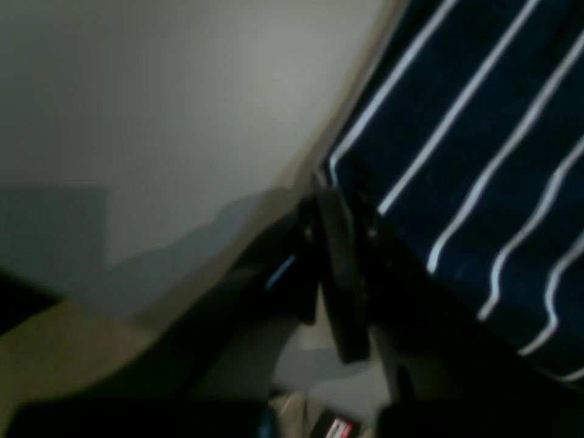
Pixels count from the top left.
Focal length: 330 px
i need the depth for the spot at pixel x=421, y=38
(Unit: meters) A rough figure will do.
0.11 meters

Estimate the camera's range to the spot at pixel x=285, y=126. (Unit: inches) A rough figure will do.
5 inches

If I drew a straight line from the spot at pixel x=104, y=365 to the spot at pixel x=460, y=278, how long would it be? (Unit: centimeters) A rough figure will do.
13 centimeters

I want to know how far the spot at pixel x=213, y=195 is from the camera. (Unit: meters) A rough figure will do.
0.12 meters

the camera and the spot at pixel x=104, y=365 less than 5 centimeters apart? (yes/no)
no

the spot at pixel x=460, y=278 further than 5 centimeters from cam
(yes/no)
yes

